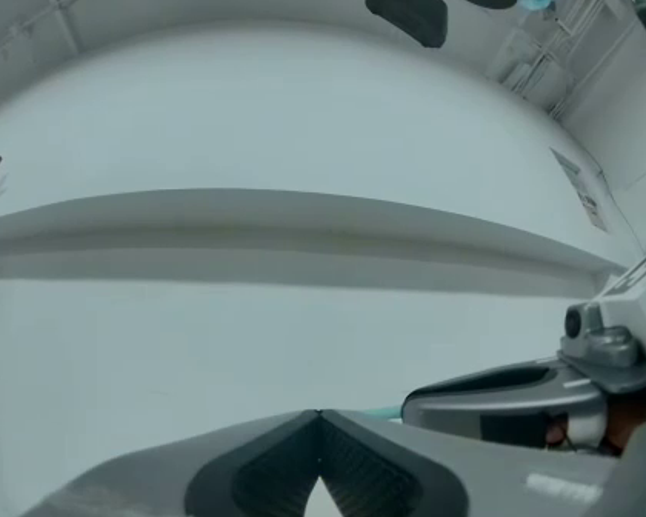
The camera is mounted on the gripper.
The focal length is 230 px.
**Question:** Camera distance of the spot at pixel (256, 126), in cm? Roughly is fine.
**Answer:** 55 centimeters

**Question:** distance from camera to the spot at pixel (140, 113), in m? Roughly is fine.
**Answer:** 0.54 meters

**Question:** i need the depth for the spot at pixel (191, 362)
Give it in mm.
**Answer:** 432 millimeters

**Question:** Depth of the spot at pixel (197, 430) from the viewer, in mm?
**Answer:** 371 millimeters

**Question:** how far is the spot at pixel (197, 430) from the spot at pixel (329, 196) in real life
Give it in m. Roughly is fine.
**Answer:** 0.58 meters

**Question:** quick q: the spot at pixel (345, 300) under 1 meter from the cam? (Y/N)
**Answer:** Y

